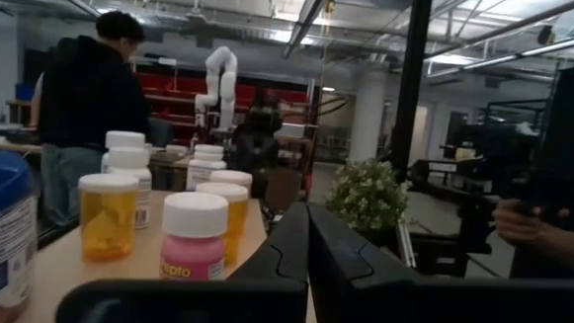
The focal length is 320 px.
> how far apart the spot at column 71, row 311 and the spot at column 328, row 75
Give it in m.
The estimated distance from the spot at column 328, row 75 to the spot at column 71, row 311 is 4.97 metres.
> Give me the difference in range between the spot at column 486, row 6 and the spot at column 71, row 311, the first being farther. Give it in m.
Compared with the spot at column 71, row 311, the spot at column 486, row 6 is farther from the lens by 3.76 metres.
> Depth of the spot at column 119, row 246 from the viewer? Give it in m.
From where the picture was taken, the spot at column 119, row 246 is about 0.28 metres away.
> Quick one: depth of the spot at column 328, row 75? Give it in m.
Looking through the camera, the spot at column 328, row 75 is about 4.79 metres away.
